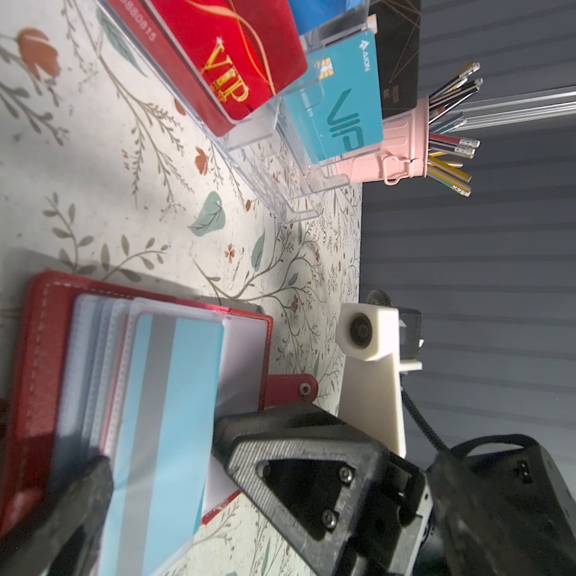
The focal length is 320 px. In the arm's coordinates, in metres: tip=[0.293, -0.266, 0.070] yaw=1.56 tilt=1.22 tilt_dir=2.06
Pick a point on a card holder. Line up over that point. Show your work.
Card holder: at (36, 378)
Going straight down, the gripper lands at: (149, 448)
Offset right in the picture ≈ -0.031 m
Offset up in the picture ≈ 0.029 m
Picture right, in the arm's axes = (cos(yaw), sin(yaw)) = (cos(1.56), sin(1.56)) = (0.011, 1.000)
Picture up, in the arm's axes = (-sin(yaw), cos(yaw)) = (-1.000, 0.011)
Move = offset right × picture right + offset up × picture up = -0.031 × (0.011, 1.000) + 0.029 × (-1.000, 0.011) = (-0.029, -0.031) m
New position = tip + move = (0.293, -0.266) + (-0.029, -0.031) = (0.264, -0.297) m
Length of the move = √((-0.029)² + (-0.031)²) = 0.042 m
Lined up to begin with (within 0.02 m)? 0.042 ≥ 0.02, so no
